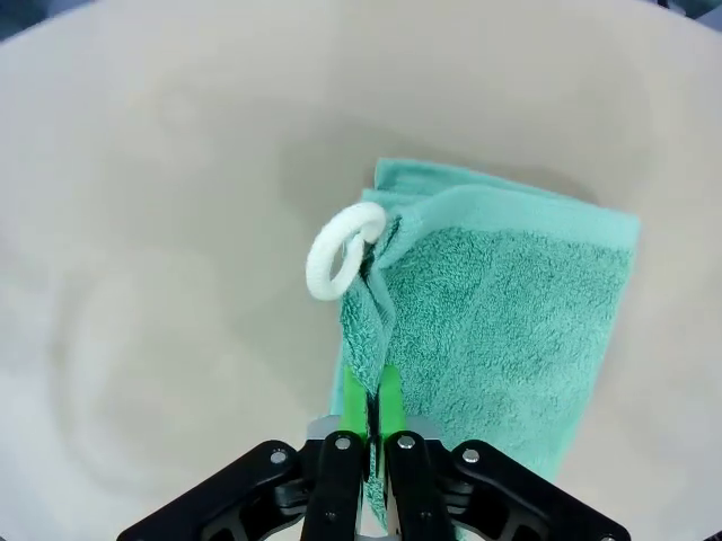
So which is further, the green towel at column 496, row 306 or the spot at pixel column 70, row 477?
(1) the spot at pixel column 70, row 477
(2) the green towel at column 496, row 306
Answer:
(1)
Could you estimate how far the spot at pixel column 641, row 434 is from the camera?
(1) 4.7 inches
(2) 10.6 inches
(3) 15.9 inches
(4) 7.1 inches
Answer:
(2)
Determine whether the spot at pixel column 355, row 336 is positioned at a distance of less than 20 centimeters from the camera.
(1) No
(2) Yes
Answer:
(2)
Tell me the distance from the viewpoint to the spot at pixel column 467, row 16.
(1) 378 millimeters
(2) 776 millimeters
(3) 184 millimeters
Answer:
(3)
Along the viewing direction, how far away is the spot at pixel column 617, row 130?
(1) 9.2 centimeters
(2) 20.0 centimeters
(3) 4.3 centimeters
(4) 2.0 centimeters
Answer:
(2)
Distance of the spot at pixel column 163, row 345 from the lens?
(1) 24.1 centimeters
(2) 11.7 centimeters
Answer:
(1)
